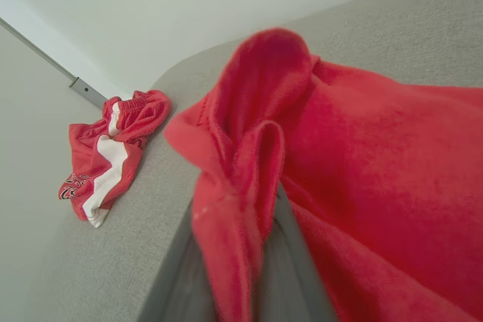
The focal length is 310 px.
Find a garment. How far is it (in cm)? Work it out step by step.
Position in the image: (109, 141)
Endpoints: (72, 206), (130, 99)
Span in pixels = √((130 − 72)² + (206 − 99)²) = 122 px
Real span ≈ 16.0 cm
Distance from the camera = focal length × real span / span in pixels = 310 × 16.0 / 122 = 40.7 cm
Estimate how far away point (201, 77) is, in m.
0.45
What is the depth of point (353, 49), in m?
0.27
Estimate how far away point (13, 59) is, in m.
0.94
